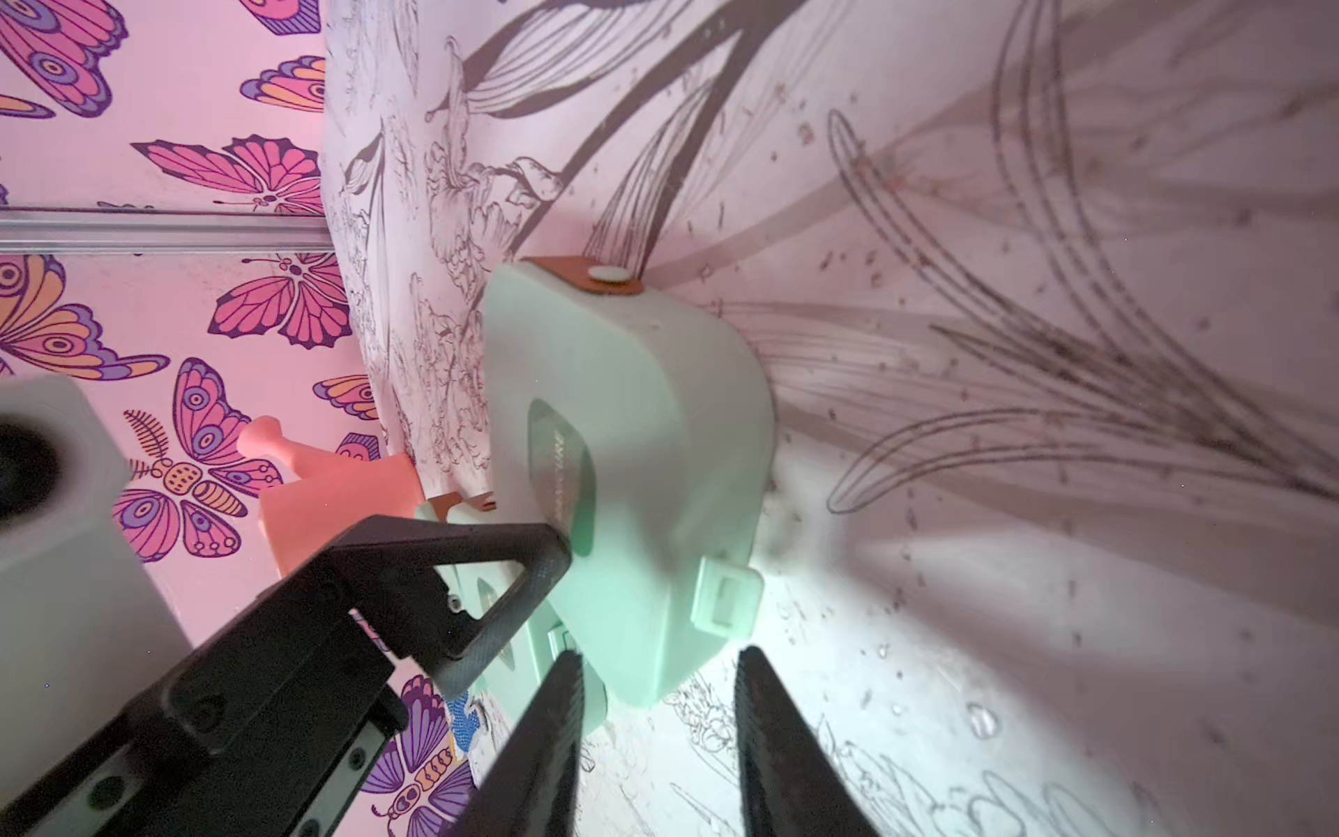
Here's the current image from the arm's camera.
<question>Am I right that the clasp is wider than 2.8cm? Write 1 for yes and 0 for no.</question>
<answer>0</answer>
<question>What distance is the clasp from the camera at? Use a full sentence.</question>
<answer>The distance from the camera to the clasp is 10.8cm.</answer>
